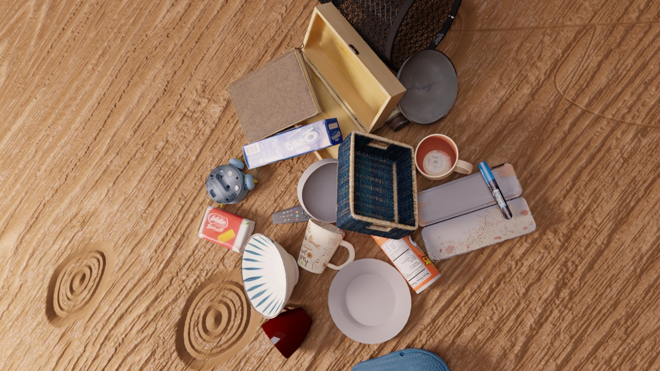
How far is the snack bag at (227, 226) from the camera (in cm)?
107.4
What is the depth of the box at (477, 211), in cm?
95.2
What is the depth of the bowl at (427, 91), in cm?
97.8
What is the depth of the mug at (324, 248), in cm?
100.4
